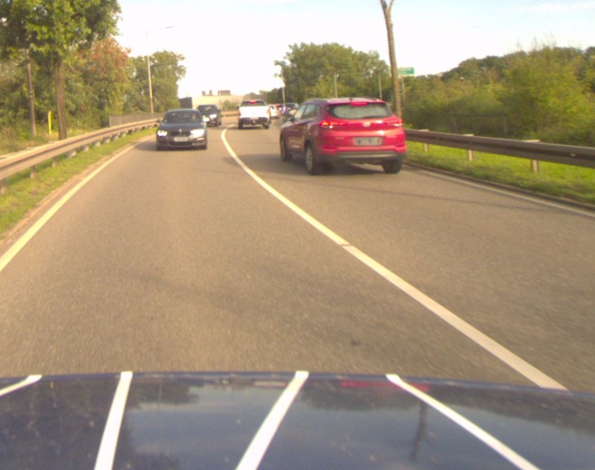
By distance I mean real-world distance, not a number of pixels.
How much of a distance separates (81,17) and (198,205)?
10618 millimetres

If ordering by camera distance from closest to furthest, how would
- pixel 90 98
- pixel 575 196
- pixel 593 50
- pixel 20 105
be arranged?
pixel 575 196
pixel 593 50
pixel 20 105
pixel 90 98

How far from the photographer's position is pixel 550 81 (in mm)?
16275

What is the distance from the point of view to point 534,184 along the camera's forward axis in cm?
1051

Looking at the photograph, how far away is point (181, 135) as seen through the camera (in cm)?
1827

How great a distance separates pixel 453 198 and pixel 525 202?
96 cm

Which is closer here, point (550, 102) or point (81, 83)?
point (550, 102)

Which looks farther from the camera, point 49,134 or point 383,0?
point 49,134

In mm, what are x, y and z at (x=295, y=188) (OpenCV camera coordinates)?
(-113, -887, 10698)

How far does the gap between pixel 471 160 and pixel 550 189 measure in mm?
2930

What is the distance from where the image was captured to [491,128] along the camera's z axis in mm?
18262

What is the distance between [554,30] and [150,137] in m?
16.6

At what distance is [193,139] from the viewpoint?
1817 centimetres

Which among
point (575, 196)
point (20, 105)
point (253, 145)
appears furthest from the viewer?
point (20, 105)

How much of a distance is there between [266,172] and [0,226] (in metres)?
7.44

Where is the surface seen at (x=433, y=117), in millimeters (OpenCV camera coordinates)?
(4699, -4410, 21292)

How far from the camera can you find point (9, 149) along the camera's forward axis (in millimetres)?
17493

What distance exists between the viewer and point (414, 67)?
23.7 metres

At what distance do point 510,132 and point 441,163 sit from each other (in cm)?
513

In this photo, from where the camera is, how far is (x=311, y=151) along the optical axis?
458 inches

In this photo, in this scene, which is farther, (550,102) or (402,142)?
(550,102)

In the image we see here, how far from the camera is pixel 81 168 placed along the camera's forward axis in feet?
40.4

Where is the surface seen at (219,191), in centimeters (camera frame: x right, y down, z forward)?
(-151, -77, 1018)
